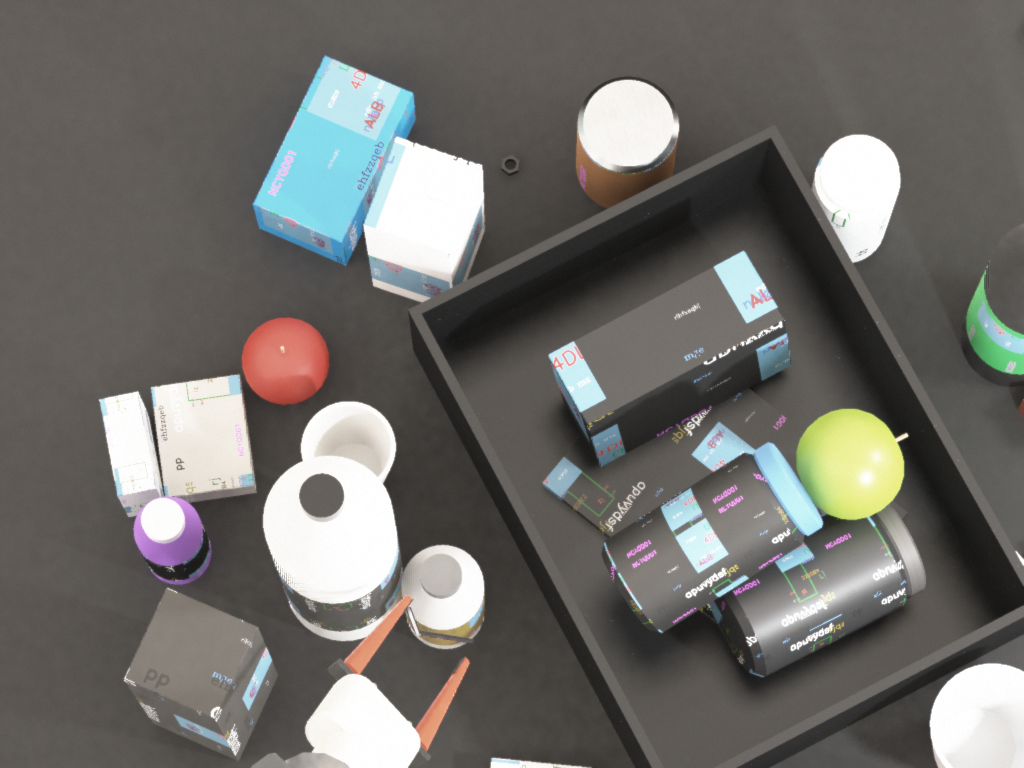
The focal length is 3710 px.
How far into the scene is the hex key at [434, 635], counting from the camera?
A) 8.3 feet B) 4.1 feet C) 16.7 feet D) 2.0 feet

A

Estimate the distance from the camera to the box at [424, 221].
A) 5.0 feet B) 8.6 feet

B

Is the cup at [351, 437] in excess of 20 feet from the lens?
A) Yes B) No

B

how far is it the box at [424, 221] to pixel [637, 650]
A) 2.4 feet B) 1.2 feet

B

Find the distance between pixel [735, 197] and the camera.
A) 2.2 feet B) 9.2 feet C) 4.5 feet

B

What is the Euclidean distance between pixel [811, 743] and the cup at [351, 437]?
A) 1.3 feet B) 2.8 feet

A

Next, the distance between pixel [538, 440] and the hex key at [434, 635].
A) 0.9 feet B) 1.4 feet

A

